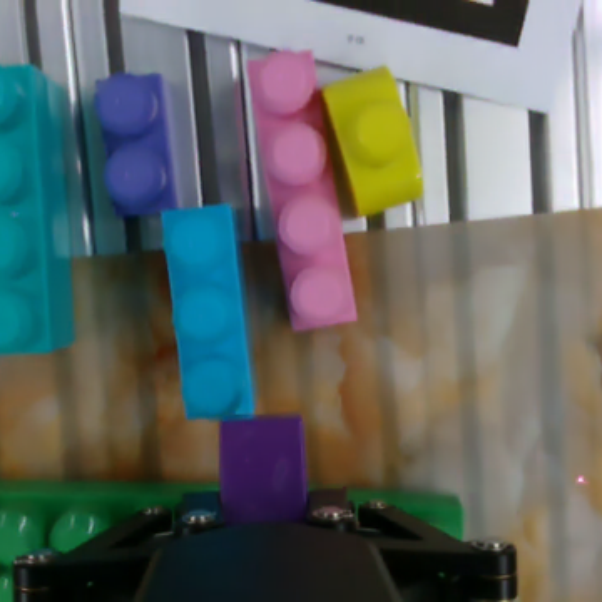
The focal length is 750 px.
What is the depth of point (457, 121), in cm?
36.5
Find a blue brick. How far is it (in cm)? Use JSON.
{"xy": [7, 101], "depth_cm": 31.7}
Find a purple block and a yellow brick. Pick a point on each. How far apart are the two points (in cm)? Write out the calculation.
Purple block: pixel (131, 94), depth ≈ 32.9 cm
Yellow brick: pixel (368, 117), depth ≈ 31.4 cm
Difference across the image ≈ 10.2 cm
Depth difference = 32.9 - 31.4 = 1.5 cm
Straight-line distance = √(difference across the image² + depth difference²) = √(10.2² + 1.5²) = 10.3 cm
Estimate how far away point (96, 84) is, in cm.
33.7
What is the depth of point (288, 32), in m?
0.362
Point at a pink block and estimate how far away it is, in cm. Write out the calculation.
Pixel: (286, 99)
Opposite edges: (278, 52), (324, 324)
Size in pixels = √((324 - 278)² + (324 - 52)²) = 276 px
Physical size ≈ 12.0 cm
Depth = focal length · physical size / size in pixels = 750 · 12.0 / 276 = 32.6 cm
